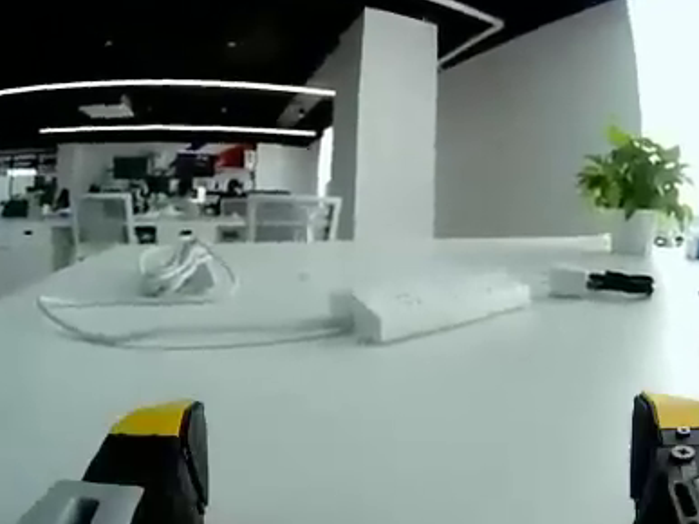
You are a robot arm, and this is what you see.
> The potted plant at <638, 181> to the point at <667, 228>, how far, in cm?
Roughly 19.5cm in a straight line.
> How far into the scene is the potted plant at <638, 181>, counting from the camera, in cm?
77.6cm.
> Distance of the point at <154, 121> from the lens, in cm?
Close to 484.2cm.
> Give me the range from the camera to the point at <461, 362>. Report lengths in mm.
The depth is 259mm.
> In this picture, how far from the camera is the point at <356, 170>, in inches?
The camera is 116.2in from the point at <356, 170>.
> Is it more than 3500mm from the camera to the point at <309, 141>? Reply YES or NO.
YES
